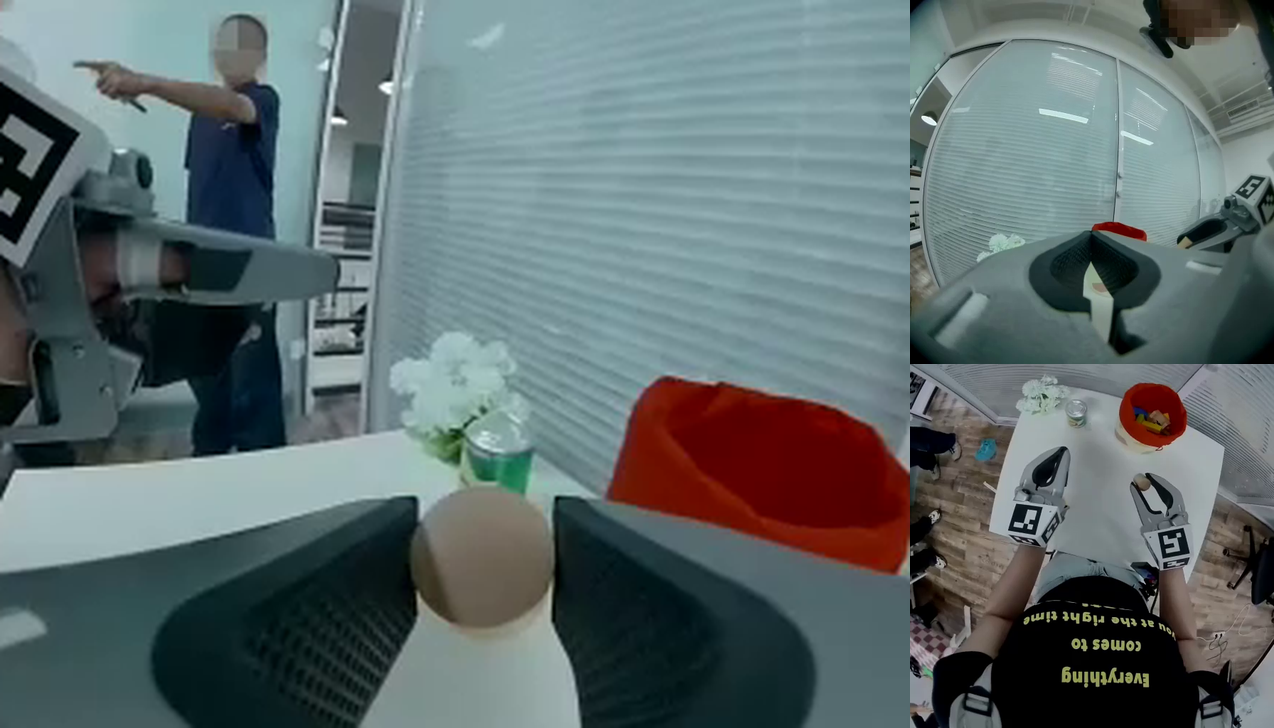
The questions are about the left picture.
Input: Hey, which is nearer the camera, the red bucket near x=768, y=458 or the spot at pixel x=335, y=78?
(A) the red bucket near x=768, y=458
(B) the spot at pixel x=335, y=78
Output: A
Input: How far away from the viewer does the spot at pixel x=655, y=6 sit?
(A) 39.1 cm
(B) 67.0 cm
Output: A
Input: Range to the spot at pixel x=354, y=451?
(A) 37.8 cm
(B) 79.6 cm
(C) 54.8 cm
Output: C
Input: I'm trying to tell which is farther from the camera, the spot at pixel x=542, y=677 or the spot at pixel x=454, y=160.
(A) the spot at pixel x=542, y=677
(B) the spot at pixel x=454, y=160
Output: B
